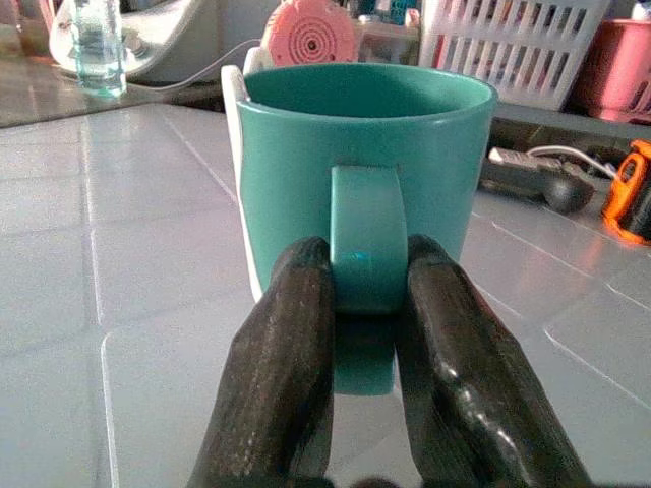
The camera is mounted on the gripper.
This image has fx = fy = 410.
Which would the camera see as farther away: the point at (397, 307) or the point at (132, 270)? Reply in plain English.

It's the point at (132, 270).

Give me the depth of the point at (164, 306). Reply in plain English.

It's roughly 19.9 centimetres from the lens.

Guess how far the point at (324, 76) is from the lens. Reply in plain English.

It's 17.7 centimetres away.

Tell me the depth offset from the point at (281, 125) to the point at (324, 43). Reply in plain English.

Estimated 48.9 centimetres.

Checking: how far is the point at (397, 307) from the point at (132, 270)? Reply in plain English.

It's about 18.8 centimetres.

What's the camera's distance to the point at (586, 359)? Reply in plain English.

Estimated at 21.2 centimetres.

I'm wondering how far the point at (281, 125) is from the point at (164, 306). Reply in plain English.

~13.2 centimetres

